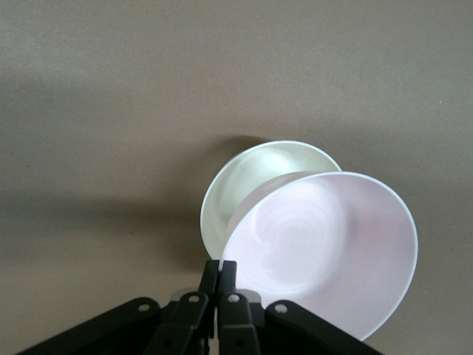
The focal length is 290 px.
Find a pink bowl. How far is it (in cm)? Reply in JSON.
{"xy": [332, 251], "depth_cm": 19.7}
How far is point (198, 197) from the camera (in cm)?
24.4
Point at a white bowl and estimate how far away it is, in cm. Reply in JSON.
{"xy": [244, 184], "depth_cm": 24.5}
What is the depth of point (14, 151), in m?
0.210
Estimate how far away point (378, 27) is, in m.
0.231
